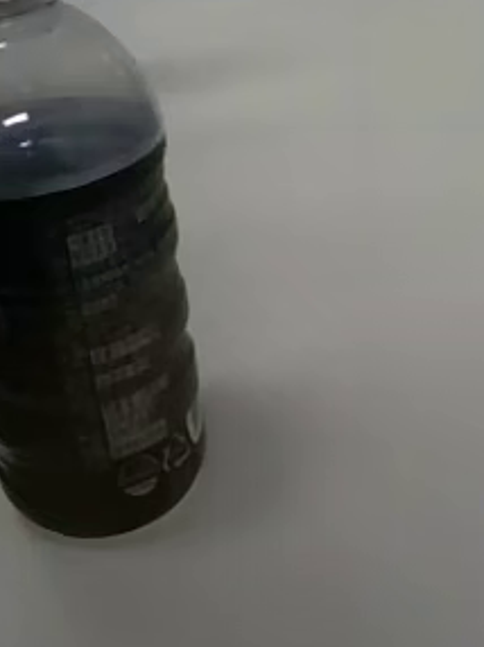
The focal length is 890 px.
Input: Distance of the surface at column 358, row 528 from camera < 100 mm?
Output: No
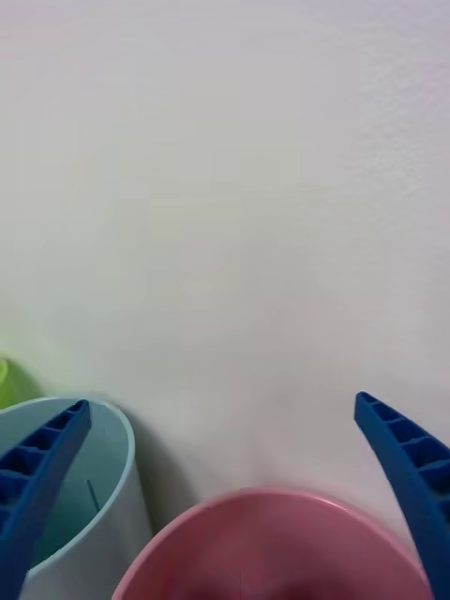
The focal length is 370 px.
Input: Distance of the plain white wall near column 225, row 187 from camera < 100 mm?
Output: No
